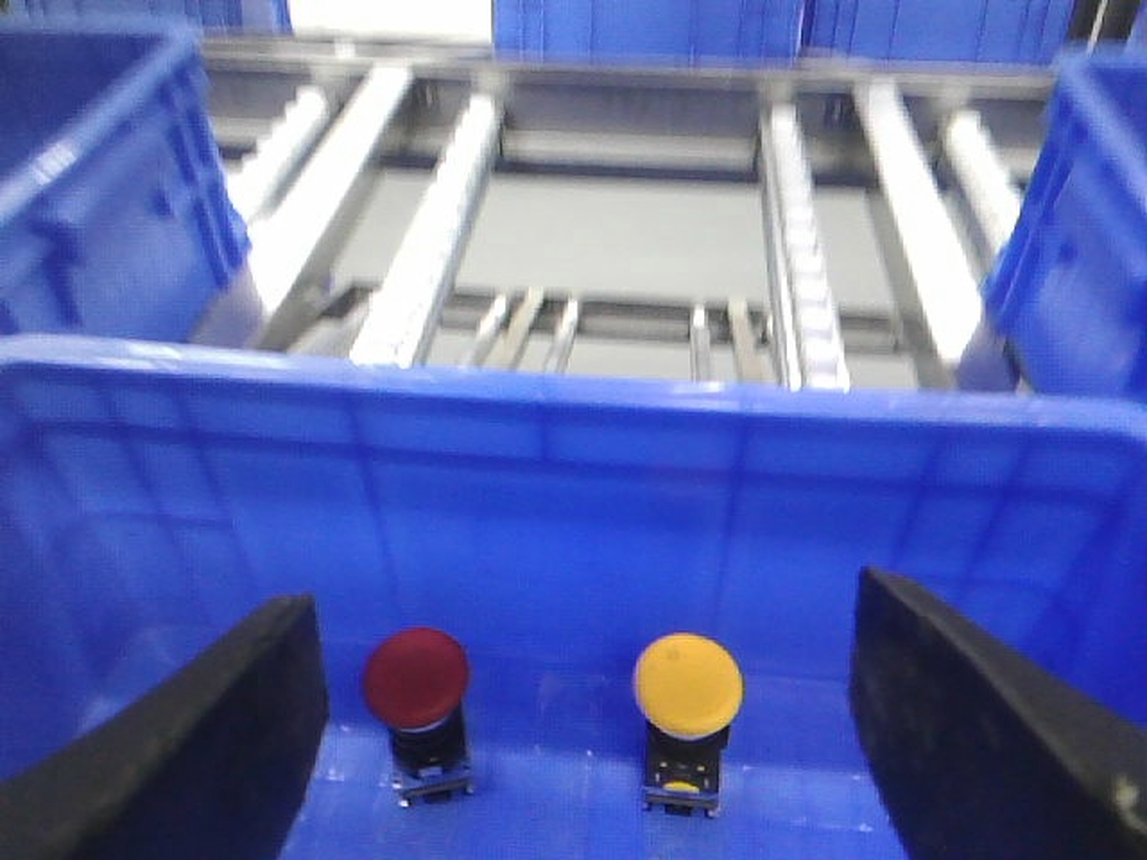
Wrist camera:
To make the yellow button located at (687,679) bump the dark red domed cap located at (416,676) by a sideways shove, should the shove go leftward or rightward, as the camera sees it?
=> leftward
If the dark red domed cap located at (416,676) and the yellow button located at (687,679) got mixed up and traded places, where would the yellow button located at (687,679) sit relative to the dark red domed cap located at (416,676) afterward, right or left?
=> left
